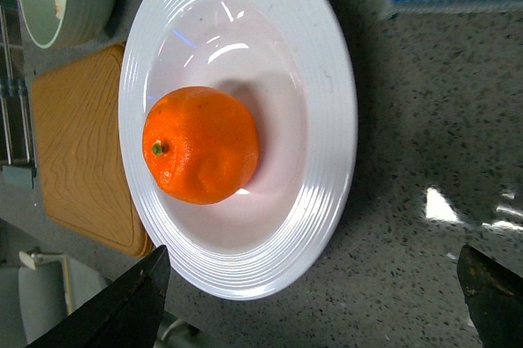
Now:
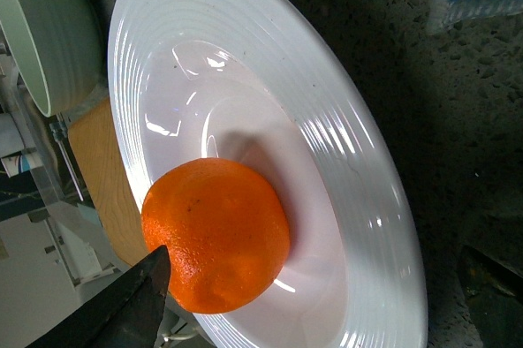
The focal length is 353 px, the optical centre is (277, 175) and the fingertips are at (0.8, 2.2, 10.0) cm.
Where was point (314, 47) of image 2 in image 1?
[320, 1]
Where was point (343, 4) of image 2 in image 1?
out of view
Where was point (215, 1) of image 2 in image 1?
out of view
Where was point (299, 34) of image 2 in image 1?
out of view
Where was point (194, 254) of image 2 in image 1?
[197, 137]
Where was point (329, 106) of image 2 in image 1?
[321, 38]
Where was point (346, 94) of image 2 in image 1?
[335, 31]
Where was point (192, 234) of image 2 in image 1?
[198, 123]
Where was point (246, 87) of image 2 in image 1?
[252, 43]
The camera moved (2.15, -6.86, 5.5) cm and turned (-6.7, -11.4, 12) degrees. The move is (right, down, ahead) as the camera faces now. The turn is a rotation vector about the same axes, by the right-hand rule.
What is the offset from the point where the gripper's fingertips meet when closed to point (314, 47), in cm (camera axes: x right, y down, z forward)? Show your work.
Match in image 1: (320, 1)
Lens distortion: small
Corrected for the turn = (320, 1) rotated by (6.7, 11.4, -12) degrees = (353, -75)
Parallax in y = -75 - 47 = -122 px
Pixels from centre = -75 - 175 = -250 px
Depth = (focal length · move down - pixels from centre · move ahead) / parallax = (353 · (-6.86) - (-250) · 5.5) / (-122) = (-2421.58 - (-1375)) / (-122) = -1046.58 / (-122) = 8.6 cm
Right of the camera = (x - centre x) · depth / focal length = (314 - 277) · 8.6 / 353 = 0.9 cm
Down from the camera = (y - centre y) · depth / focal length = (47 - 175) · 8.6 / 353 = -3.1 cm
Offset = (right, down, depth) - fingertips = (0.9, -3.1, 8.6) - (0.8, 2.2, 10.0) = (0.1, -5.3, -1.4) cm
Would the fingertips close on that exact spot? no
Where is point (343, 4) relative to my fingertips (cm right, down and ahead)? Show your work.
Match in image 1: out of view, so can't triangulate
Depth ≈ 11.6 cm
Right of the camera = (x - centre x) · depth / focal length = (343 - 277) · 11.6 / 353 = 2.2 cm
Down from the camera = (y - centre y) · depth / focal length = (4 - 175) · 11.6 / 353 = -5.6 cm
Offset = (right, down, depth) - fingertips = (2.2, -5.6, 11.6) - (0.8, 2.2, 10.0) = (1.4, -7.8, 1.6) cm
Would the fingertips close on that exact spot? no
